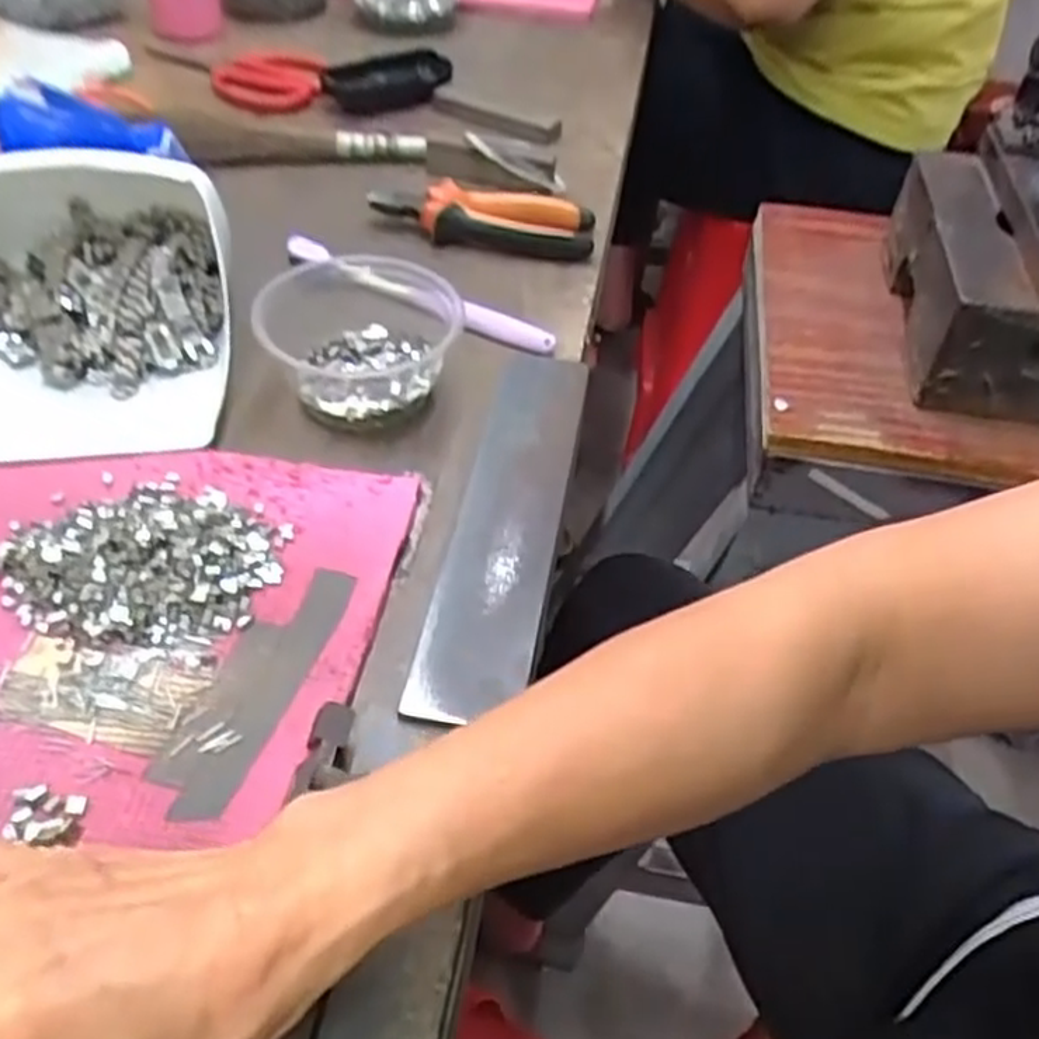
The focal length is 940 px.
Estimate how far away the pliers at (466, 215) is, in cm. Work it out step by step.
Edge pixels: (367, 201), (592, 233)
Real size across the line of sight ≈ 15.8 cm
Size in pixels = √((592 − 367)² + (233 − 201)²) = 227 px
Distance = focal length × real size / size in pixels = 940 × 15.8 / 227 = 65.4 cm
